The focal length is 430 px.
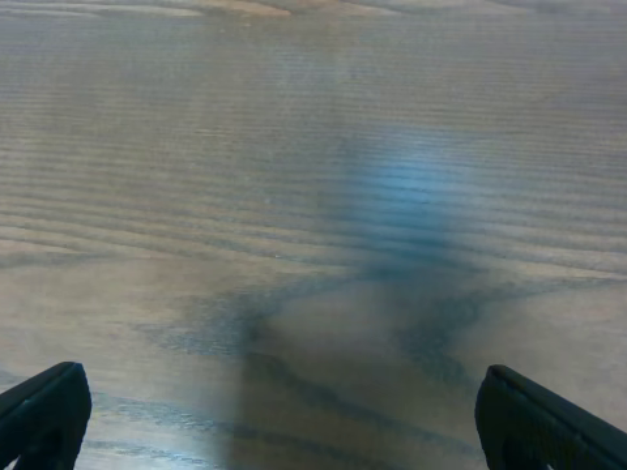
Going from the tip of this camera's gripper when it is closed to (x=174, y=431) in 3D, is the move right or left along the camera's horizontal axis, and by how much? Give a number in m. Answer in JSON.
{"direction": "left", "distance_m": 0.052}

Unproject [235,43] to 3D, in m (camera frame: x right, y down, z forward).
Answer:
(-0.052, -0.127, 0.276)

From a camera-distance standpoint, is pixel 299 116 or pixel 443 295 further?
pixel 299 116

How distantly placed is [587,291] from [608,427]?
160 millimetres

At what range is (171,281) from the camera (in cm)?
20.9

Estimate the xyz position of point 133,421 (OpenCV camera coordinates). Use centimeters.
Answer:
(-8.0, 8.3, 18.2)

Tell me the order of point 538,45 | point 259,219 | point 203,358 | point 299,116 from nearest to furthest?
point 203,358, point 259,219, point 299,116, point 538,45

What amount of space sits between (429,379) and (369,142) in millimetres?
128

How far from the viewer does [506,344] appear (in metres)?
0.20

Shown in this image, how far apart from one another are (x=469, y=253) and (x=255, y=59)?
0.18m

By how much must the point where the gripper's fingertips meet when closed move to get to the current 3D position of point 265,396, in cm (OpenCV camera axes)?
(-1.3, 3.8, 9.2)

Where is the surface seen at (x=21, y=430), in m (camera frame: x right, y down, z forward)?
(-0.051, 0.034, 0.069)

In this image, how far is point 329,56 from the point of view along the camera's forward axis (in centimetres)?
27.0

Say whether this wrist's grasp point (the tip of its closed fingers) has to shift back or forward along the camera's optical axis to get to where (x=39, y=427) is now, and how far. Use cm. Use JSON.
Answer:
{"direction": "back", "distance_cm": 2.1}

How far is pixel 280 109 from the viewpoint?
253 millimetres

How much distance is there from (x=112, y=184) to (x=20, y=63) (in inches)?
5.15

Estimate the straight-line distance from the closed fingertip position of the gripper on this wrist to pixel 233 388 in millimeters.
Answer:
104

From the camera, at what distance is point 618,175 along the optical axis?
234 mm

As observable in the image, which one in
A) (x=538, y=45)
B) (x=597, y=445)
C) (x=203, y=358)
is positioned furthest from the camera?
(x=538, y=45)

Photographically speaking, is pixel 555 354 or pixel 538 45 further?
pixel 538 45

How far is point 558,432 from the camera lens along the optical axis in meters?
0.07

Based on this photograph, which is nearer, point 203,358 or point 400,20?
point 203,358

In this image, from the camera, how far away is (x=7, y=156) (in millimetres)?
241

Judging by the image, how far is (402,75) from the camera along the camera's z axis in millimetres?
263

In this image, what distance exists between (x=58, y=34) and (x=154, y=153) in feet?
0.44

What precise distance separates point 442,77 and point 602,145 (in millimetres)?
94

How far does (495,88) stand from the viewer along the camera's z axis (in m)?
0.26
